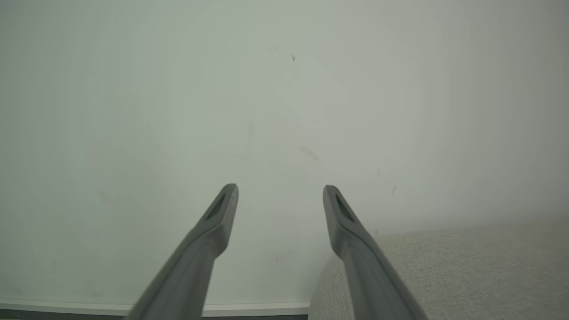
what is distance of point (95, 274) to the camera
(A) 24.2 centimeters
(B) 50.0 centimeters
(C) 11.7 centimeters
B
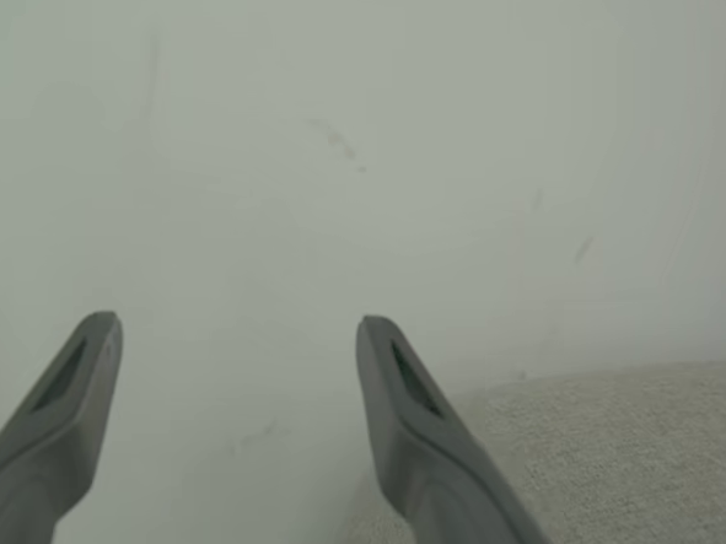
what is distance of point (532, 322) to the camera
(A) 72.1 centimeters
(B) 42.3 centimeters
B
